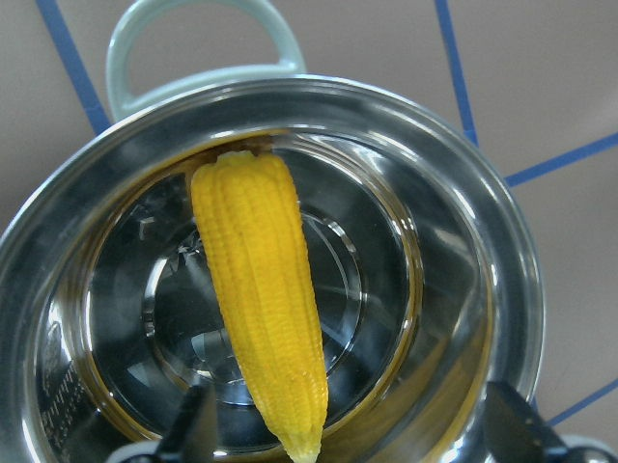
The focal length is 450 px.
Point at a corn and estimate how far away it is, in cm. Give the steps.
Position in the image: (243, 193)
Edge pixels: (223, 316), (314, 299)
Size in the image = sqrt((314 - 223)**2 + (316 - 299)**2) = 93 px
Physical size ~ 4.5 cm
Depth = focal length * physical size / size in the image = 450 * 4.5 / 93 = 21.8 cm
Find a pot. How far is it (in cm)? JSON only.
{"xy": [423, 259], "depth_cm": 26.2}
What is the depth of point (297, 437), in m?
0.241
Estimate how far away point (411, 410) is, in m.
0.261
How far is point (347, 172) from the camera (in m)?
0.244
